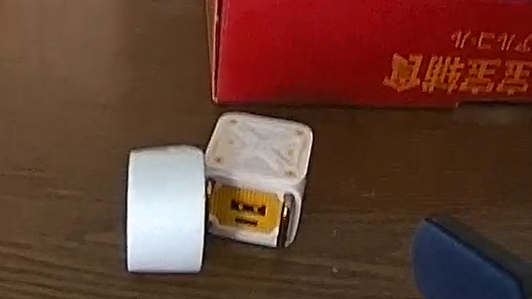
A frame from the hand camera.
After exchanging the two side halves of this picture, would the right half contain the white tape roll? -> Yes.
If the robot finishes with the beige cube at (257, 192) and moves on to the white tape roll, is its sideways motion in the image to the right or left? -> Left.
